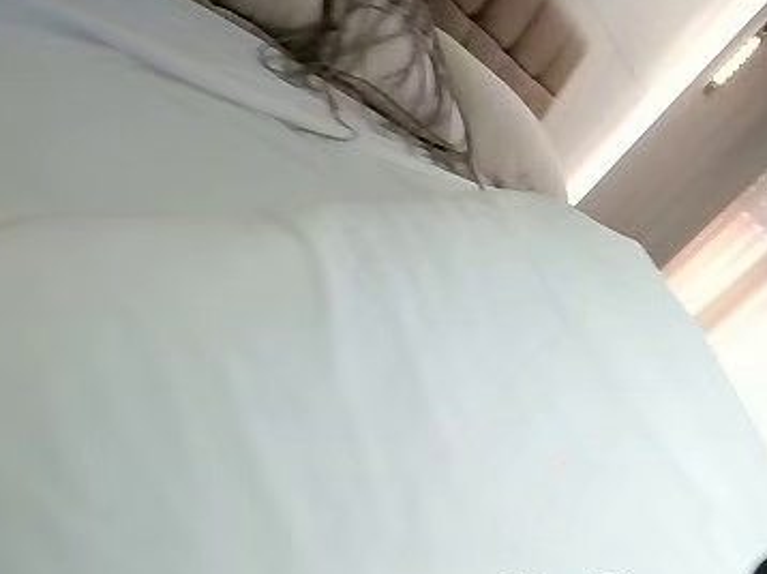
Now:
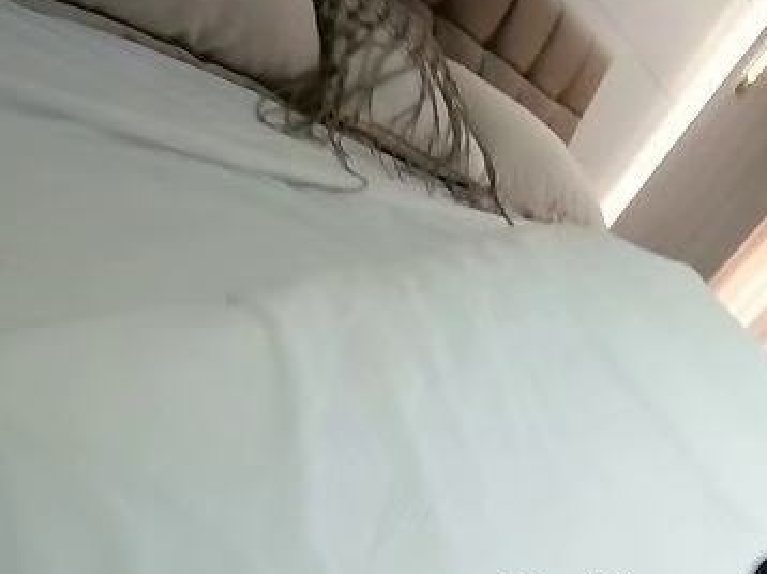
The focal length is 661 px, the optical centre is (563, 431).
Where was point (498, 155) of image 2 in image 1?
[475, 123]
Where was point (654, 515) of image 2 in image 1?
[583, 431]
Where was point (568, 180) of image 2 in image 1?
[539, 155]
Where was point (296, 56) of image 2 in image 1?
[300, 9]
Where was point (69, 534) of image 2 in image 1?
[178, 360]
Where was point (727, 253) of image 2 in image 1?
[680, 244]
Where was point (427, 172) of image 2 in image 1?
[409, 132]
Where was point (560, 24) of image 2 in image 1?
[544, 8]
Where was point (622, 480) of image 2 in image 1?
[561, 403]
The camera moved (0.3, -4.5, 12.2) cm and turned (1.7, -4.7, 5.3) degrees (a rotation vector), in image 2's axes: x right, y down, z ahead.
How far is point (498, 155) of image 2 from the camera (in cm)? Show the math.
Same point in image 1: (475, 123)
Lens distortion: small
Without the rotation = (475, 123) rotated by (-1.7, 4.7, -5.3) degrees = (504, 156)
Disparity in x = 504 - 498 = 6 px, too small to triangulate
Estimated depth: about 129.1 cm
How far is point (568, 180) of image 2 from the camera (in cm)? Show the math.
Same point in image 1: (539, 155)
Lens distortion: small
Without the rotation = (539, 155) rotated by (-1.7, 4.7, -5.3) degrees = (569, 179)
Disparity in x = 569 - 568 = 1 px, too small to triangulate
Estimated depth: about 154.2 cm
